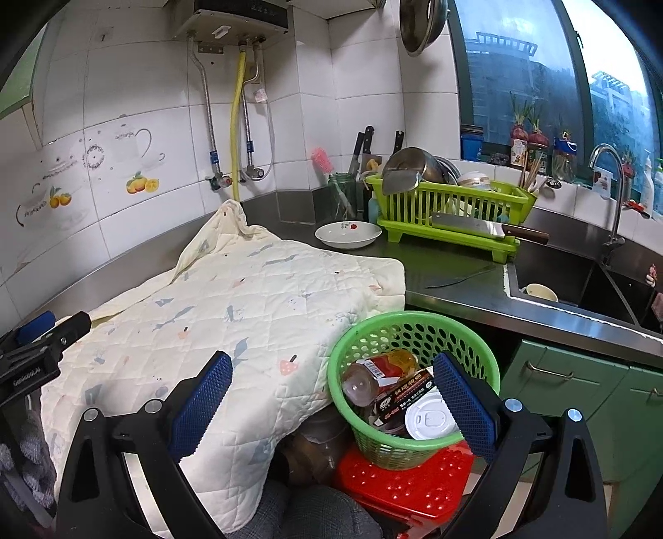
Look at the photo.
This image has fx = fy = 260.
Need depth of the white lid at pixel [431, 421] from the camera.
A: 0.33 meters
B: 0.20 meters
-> A
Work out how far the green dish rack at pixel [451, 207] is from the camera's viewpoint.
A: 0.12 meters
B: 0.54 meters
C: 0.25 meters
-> B
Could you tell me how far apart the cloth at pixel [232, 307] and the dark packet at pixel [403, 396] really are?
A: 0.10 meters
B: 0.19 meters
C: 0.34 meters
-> C
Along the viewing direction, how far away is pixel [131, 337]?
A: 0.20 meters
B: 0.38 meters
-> B
